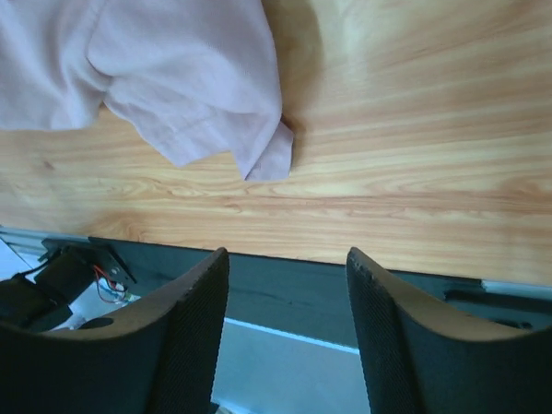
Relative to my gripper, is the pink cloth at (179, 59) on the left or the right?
Left.
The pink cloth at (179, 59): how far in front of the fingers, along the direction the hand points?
9.3 centimeters.
